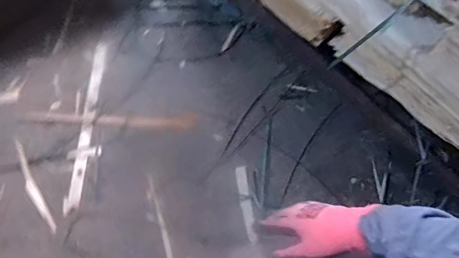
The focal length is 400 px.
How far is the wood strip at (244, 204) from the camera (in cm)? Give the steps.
Edges: (240, 166), (252, 243)
Physical size ≈ 25.9 cm
Apparent size = √((252 − 240)² + (243 − 166)²) = 78 px
Depth = focal length × physical size / apparent size = 400 × 25.9 / 78 = 132.8 cm
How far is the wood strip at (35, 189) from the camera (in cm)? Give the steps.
Edges: (14, 141), (53, 234)
Physical size ≈ 33.4 cm
Apparent size = √((53 − 14)² + (234 − 141)²) = 101 px
Depth = focal length × physical size / apparent size = 400 × 33.4 / 101 = 132.3 cm
